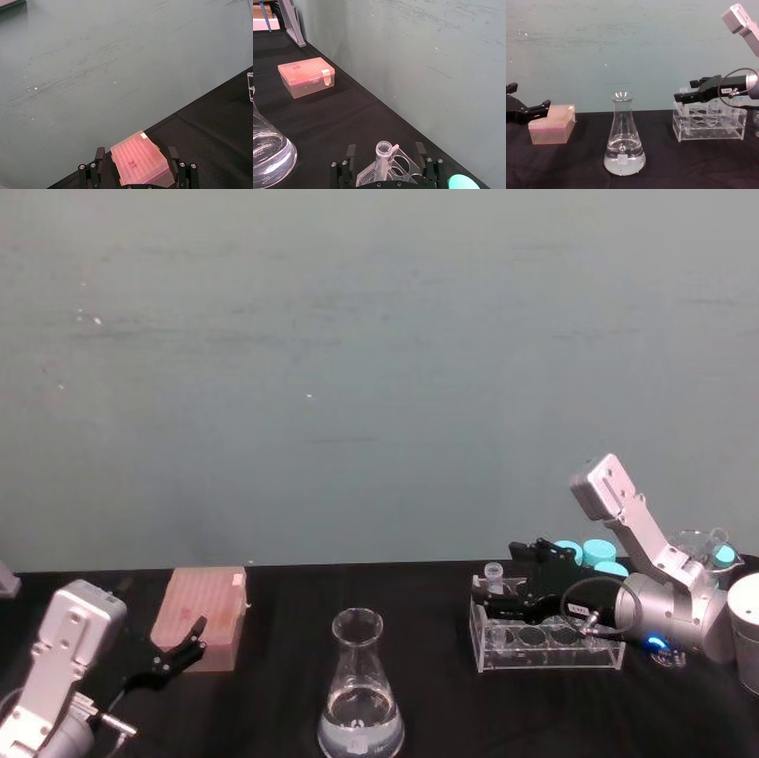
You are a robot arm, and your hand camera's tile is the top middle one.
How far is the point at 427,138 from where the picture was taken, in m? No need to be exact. Roughly 0.35 m from the viewpoint.
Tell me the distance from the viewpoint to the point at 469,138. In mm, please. Roughly 672 mm from the viewpoint.
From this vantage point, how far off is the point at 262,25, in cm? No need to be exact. The depth is 142 cm.
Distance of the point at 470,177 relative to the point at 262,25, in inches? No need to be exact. 73 in
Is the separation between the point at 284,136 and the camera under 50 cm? Yep
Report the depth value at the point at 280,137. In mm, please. Somewhere near 232 mm.
